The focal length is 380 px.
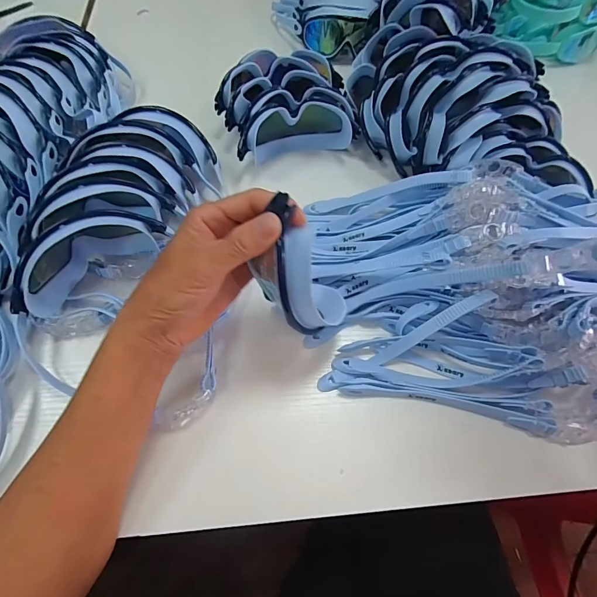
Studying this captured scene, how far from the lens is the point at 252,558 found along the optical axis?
2.968ft

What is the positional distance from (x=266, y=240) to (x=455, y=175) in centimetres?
25.5

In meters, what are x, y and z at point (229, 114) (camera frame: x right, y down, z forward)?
(-0.085, -0.227, 0.465)

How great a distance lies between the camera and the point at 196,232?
264 millimetres

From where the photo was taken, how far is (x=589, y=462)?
0.32 meters

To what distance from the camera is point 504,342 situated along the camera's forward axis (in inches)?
13.53

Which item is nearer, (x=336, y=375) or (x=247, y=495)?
(x=247, y=495)

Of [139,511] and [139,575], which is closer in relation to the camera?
[139,511]

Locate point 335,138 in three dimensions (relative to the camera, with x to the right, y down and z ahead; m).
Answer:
(0.046, -0.201, 0.474)

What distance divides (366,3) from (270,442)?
2.044 ft

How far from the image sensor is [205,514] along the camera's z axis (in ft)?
0.99

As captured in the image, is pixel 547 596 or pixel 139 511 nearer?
pixel 139 511

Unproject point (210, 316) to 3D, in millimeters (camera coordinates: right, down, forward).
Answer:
(-67, 14, 291)

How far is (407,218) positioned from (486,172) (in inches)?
4.27

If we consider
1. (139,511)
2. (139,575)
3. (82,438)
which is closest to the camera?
(82,438)

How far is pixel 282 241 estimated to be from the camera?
0.795 feet

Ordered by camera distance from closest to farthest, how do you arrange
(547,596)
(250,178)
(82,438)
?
(82,438)
(250,178)
(547,596)

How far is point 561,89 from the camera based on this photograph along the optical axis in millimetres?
658

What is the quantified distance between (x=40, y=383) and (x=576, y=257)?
465 mm

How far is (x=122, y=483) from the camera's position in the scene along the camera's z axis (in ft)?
0.92

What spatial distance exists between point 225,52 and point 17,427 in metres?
0.61

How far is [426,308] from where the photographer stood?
0.36 m

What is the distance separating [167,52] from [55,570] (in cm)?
67.9
